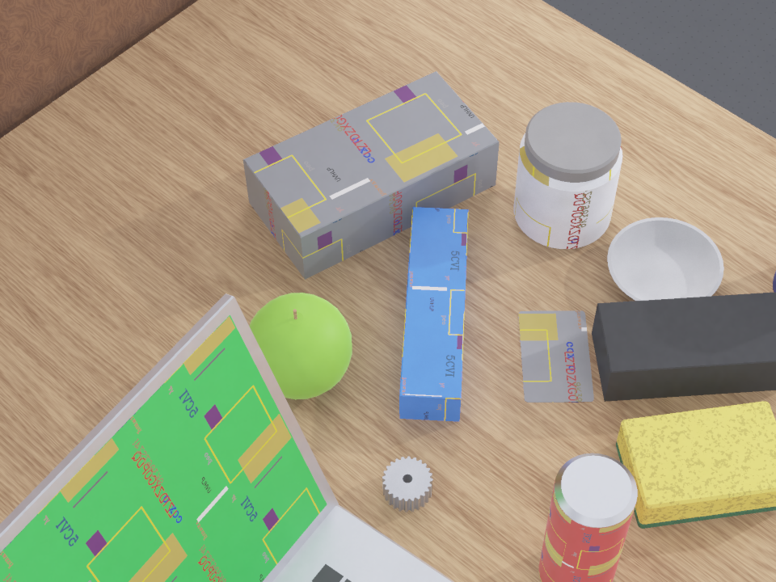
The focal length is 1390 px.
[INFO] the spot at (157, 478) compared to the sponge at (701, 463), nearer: The spot at (157, 478)
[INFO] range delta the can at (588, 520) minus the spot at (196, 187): -334 millimeters
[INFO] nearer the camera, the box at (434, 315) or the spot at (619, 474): The spot at (619, 474)
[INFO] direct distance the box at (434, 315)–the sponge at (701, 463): 232 millimeters
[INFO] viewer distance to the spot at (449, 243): 1125 millimeters
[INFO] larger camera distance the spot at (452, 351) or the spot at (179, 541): The spot at (452, 351)
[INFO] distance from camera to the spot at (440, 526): 1017 millimeters
